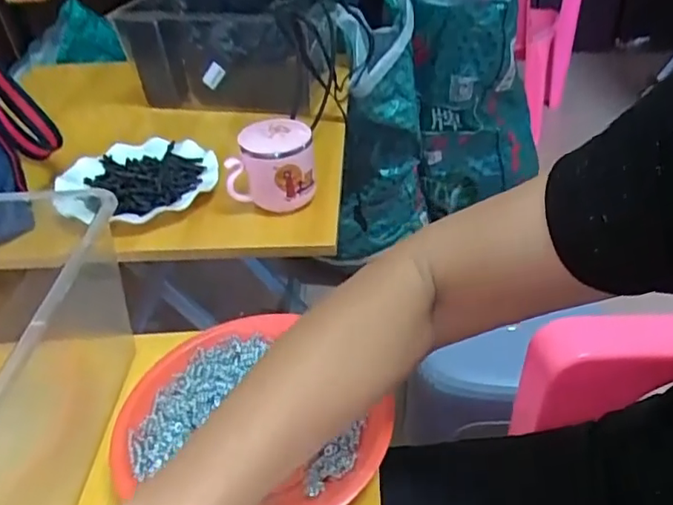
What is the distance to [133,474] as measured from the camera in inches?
15.58

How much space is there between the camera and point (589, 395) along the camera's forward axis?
0.482m

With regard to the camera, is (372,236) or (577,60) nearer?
(372,236)

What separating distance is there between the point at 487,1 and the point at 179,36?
520mm

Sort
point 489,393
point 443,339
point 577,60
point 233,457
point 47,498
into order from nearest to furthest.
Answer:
point 233,457 → point 443,339 → point 47,498 → point 489,393 → point 577,60

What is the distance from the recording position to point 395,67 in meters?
1.001

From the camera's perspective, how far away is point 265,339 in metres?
0.491

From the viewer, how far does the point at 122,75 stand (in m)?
1.236

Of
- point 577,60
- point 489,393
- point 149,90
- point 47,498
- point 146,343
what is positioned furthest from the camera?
point 577,60

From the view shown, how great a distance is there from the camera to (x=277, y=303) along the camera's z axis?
129.0 cm

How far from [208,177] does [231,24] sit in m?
0.384

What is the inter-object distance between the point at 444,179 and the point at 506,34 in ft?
1.227

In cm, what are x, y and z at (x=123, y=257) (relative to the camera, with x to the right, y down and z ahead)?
(-22.9, 0.5, 64.3)

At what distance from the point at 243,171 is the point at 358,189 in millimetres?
523

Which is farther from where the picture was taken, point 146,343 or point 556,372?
point 146,343

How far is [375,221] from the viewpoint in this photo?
1213 millimetres

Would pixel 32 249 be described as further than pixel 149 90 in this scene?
No

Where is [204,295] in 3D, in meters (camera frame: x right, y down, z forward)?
(-0.272, 0.090, 1.223)

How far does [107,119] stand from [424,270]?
2.602ft

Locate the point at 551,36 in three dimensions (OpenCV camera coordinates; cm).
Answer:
(60.0, -60.4, 157.1)

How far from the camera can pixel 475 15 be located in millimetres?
971

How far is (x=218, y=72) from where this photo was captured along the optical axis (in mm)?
880

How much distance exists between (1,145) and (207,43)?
0.369m
